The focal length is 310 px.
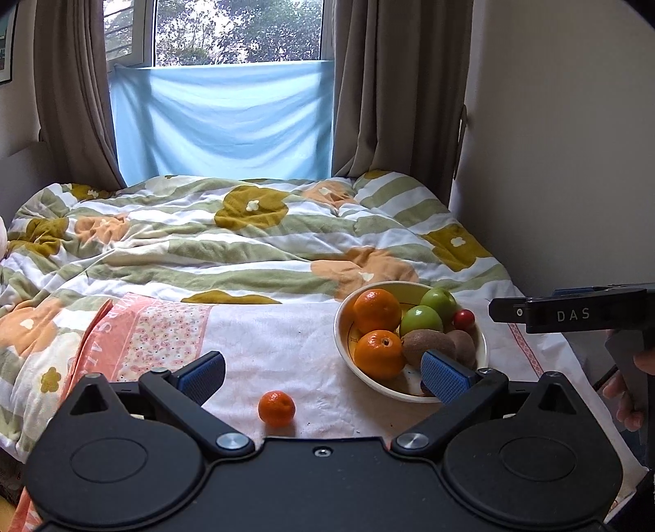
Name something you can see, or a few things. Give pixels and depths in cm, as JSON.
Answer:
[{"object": "cream bowl", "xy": [341, 327], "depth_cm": 37.2}, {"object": "rumpled flower-print duvet", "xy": [205, 237], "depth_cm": 88.2}, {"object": "cloth", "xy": [270, 348], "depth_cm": 37.4}, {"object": "small mandarin", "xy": [276, 408], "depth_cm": 27.6}]

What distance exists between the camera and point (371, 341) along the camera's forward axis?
1.073 ft

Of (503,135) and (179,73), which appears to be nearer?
(503,135)

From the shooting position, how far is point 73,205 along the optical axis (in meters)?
0.961

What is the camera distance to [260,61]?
1.180 metres

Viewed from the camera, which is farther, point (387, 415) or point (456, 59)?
point (456, 59)

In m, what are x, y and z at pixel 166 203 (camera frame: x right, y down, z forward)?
(-0.623, -0.322, 1.077)

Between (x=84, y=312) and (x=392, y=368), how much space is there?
0.782m

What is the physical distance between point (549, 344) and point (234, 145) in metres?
1.529

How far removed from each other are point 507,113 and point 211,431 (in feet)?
4.470

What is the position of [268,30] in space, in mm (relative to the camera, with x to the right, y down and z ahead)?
(-265, -1235, 1082)

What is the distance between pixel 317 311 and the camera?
43.4cm

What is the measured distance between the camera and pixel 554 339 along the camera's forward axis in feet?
1.208

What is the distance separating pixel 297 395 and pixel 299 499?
29.1 cm

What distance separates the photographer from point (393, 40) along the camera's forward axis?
3.066ft

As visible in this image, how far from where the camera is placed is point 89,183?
3.910 ft

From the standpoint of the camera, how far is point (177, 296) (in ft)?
2.365

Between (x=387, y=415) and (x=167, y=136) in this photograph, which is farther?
(x=167, y=136)
